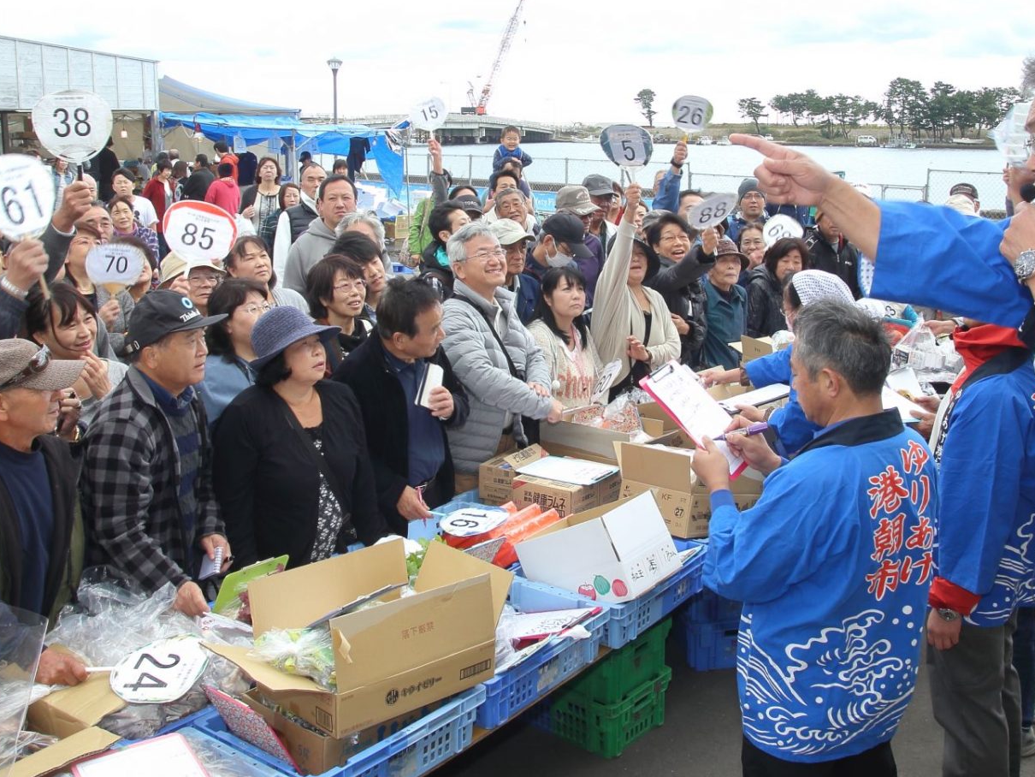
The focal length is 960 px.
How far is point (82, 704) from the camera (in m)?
2.51
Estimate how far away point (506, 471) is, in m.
4.34
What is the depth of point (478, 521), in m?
3.87
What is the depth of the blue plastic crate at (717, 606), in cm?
445.7
